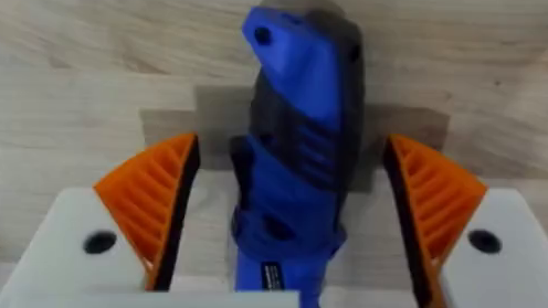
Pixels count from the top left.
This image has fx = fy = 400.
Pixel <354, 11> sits 17.3 cm from the camera.
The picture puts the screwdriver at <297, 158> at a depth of 16.6 cm.
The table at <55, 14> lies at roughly 18.4 cm from the camera.
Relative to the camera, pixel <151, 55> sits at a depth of 19.0 cm.
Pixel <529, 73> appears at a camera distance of 17.9 cm.
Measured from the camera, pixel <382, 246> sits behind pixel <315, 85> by 5.7 cm.
